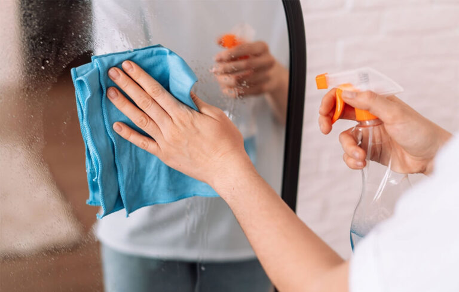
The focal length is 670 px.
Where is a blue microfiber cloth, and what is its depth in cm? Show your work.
Position in the image: (121, 156)
Endpoints: (123, 52), (137, 208)
Size in the image = √((137 - 123)² + (208 - 52)²) = 157 px
Real size ≈ 17.5 cm
Depth = focal length · real size / size in the image = 670 · 17.5 / 157 = 74.7 cm
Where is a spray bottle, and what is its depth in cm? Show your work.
Position in the image: (375, 148)
Endpoints: (358, 69), (378, 221)
Size in the image = √((378 - 358)² + (221 - 69)²) = 153 px
Real size ≈ 18.0 cm
Depth = focal length · real size / size in the image = 670 · 18.0 / 153 = 78.8 cm
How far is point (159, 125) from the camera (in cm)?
73.2
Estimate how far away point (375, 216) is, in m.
0.778
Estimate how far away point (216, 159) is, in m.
0.732
